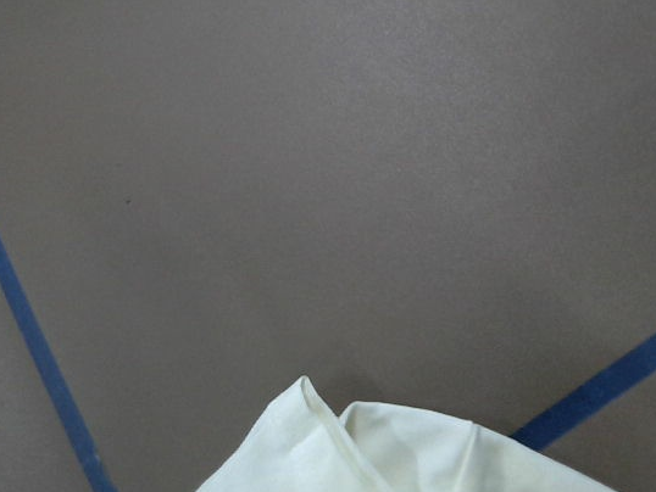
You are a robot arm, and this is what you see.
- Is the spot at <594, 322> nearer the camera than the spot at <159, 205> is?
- Yes.
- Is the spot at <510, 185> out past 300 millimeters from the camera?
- No.
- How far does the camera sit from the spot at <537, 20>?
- 237 millimeters.
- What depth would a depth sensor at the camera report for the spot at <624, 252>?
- 206 millimeters.
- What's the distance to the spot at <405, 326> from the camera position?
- 223 millimeters.
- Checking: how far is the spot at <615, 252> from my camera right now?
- 207 millimeters.
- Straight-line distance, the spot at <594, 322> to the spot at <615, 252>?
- 27 millimeters.
